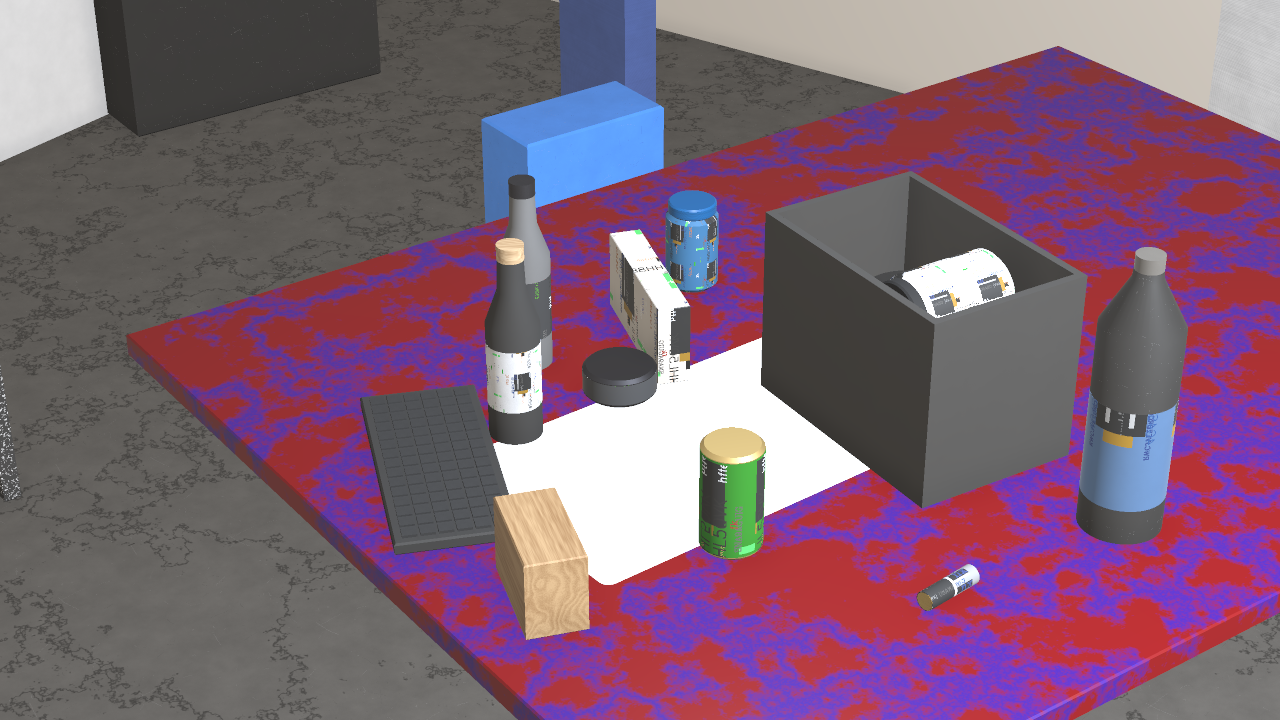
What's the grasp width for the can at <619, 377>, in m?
0.08
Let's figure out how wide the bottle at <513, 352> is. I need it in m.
0.06
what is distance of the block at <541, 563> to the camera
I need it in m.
2.17
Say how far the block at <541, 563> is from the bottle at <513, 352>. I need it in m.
0.35
